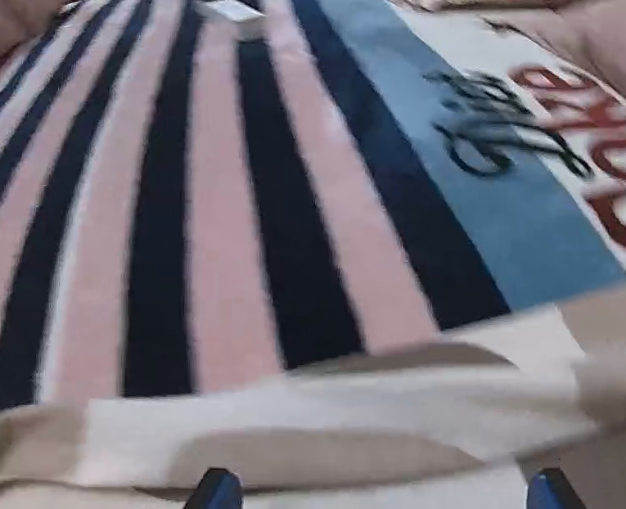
At which pixel can you see a striped blanket, and how far away, in centimetres? Answer in JSON. -> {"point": [193, 217], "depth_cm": 25.3}
